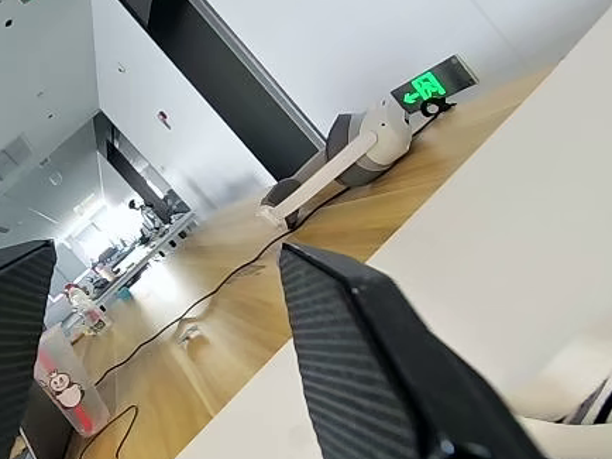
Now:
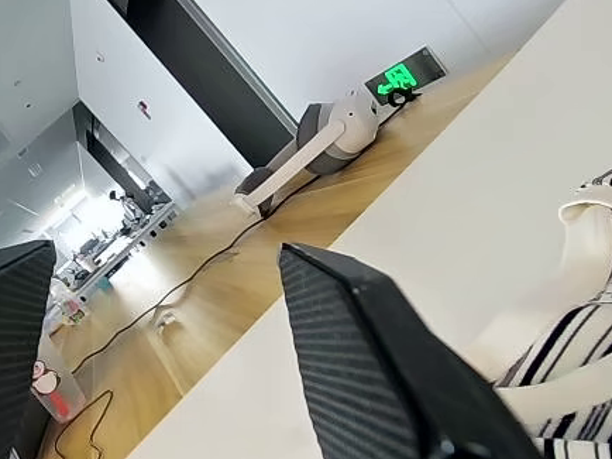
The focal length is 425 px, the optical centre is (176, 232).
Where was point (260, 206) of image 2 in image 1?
[287, 218]
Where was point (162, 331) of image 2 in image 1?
[187, 345]
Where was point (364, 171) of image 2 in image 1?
[398, 184]
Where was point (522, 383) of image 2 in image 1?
[596, 421]
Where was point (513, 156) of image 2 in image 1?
[565, 171]
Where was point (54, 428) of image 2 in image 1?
[78, 443]
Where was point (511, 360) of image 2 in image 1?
[582, 396]
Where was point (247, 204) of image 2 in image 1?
[273, 215]
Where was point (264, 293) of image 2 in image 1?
hidden
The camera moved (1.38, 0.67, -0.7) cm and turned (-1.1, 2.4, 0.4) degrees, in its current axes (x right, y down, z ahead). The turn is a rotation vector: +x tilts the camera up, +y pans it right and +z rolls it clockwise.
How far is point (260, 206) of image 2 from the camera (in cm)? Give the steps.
Match in image 1: (287, 218)
Lens distortion: small
With the camera's turn undone = (287, 218) rotated by (1.1, -2.4, -0.4) degrees = (268, 209)
Parallax in x = 268 - 260 = 8 px, too small to triangulate
Estimated depth ≈ 79.3 cm
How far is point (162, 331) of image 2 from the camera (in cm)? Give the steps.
Match in image 1: (187, 345)
Lens distortion: small
With the camera's turn undone = (187, 345) rotated by (1.1, -2.4, -0.4) degrees = (170, 336)
Parallax in x = 170 - 162 = 8 px, too small to triangulate
Estimated depth ≈ 72.1 cm
